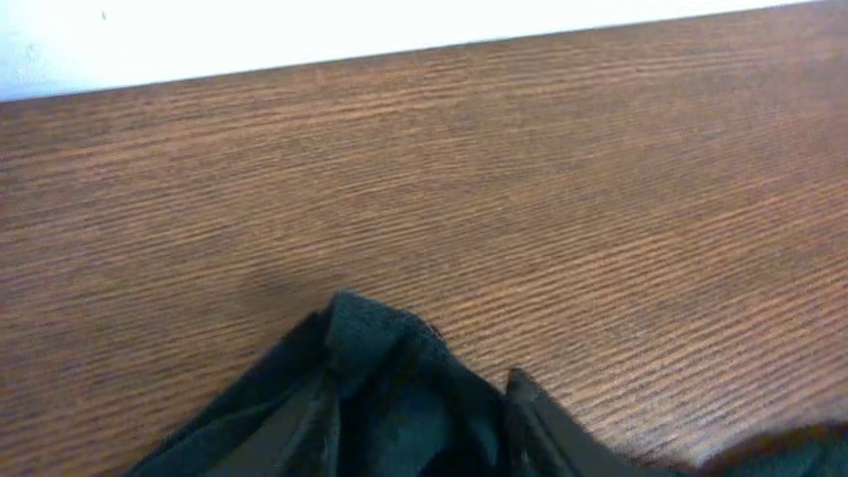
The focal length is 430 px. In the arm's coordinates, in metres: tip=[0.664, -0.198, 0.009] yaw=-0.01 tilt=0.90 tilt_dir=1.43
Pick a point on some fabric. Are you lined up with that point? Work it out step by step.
Fabric: at (310, 431)
Spot straight below the gripper: (412, 396)
Offset right in the image: about -0.021 m
Offset up in the image: about -0.009 m
Image right, in the arm's axes = (cos(yaw), sin(yaw)) = (cos(-0.01), sin(-0.01)) = (1.000, -0.010)
Image up, in the arm's axes = (-sin(yaw), cos(yaw)) = (0.010, 1.000)
Move = offset right * image right + offset up * image up = -0.021 * (1.000, -0.010) + (-0.009) * (0.010, 1.000) = (-0.021, -0.009) m
Goal = tip + move = (0.664, -0.198) + (-0.021, -0.009) = (0.643, -0.207) m
Distance to move = sqrt((-0.021)^2 + (-0.009)^2) = 0.023 m
Lined up (within 0.02 m)? 0.023 >= 0.02, so no
